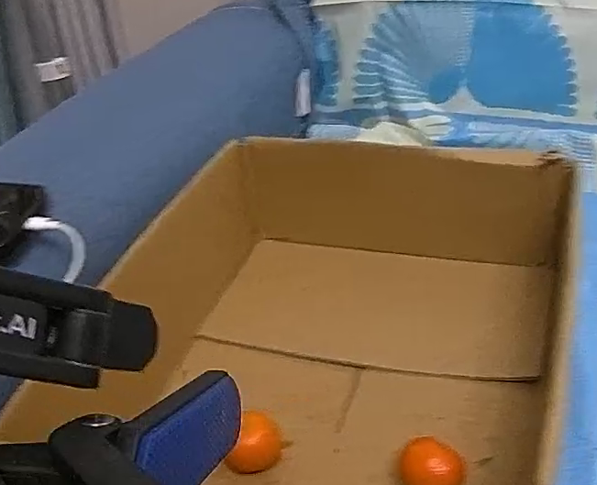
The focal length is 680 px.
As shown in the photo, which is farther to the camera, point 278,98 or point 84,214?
point 278,98

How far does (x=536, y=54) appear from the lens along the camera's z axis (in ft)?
2.37

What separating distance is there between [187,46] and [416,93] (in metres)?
0.28

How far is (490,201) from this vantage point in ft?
1.69

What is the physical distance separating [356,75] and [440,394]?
46.8 centimetres

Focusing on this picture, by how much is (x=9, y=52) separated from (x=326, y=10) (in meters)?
0.49

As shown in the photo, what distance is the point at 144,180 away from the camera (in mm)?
560

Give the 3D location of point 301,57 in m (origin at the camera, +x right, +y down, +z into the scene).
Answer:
(-0.001, -0.220, 0.805)

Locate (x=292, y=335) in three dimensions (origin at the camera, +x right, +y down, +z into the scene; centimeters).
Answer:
(-0.5, 6.9, 51.8)

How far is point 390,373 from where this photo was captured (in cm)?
47.1

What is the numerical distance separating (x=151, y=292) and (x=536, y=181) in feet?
0.96

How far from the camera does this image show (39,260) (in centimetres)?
44.4

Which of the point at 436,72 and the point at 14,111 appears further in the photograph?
the point at 14,111

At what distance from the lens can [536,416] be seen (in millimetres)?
411

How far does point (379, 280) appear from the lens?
21.82 inches

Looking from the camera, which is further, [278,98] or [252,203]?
[278,98]

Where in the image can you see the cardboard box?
[558, 342]

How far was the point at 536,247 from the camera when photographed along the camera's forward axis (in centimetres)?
52.1
